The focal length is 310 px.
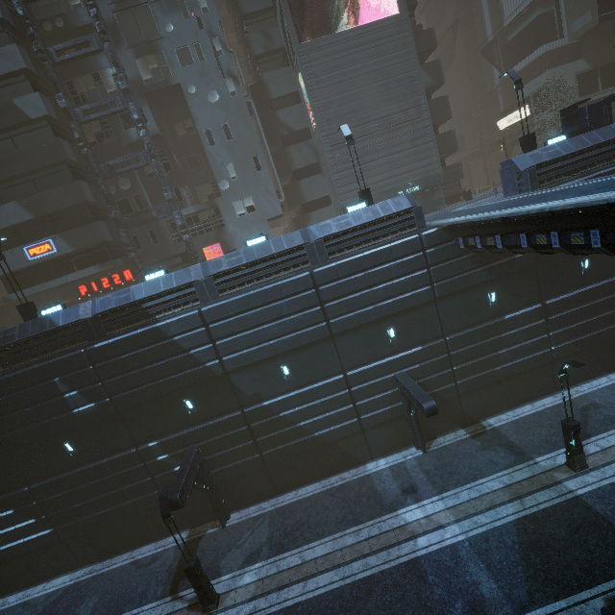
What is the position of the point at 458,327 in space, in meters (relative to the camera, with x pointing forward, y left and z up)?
(17.38, -8.55, -1.11)

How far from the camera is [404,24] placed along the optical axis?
23969mm

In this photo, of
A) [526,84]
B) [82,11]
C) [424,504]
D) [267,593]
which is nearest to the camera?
[267,593]

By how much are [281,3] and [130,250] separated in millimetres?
21916

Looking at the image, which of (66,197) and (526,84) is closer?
(66,197)

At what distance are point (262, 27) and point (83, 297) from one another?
1084 inches

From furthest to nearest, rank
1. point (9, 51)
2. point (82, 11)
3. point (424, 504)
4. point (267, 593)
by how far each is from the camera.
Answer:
point (82, 11) → point (9, 51) → point (424, 504) → point (267, 593)

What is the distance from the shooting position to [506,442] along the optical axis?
1656 cm

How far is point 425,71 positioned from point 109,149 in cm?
2798

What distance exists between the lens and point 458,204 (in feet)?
86.5

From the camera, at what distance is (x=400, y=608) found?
36.8 ft

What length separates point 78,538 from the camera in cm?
1744

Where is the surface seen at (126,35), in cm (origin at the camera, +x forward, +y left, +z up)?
(2362, 1392, 2093)

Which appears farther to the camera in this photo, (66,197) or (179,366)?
(66,197)

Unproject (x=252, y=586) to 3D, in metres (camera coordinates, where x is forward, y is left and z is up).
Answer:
(13.65, 2.45, -12.39)

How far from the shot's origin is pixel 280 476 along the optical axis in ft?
59.1

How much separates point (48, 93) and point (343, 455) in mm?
33240

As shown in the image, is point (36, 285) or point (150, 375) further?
point (36, 285)

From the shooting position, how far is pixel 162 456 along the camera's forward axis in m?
16.8

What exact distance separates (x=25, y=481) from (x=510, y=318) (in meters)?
28.0

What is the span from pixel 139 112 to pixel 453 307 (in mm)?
25636

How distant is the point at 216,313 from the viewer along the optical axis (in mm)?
15633

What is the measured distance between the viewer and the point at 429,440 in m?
18.5
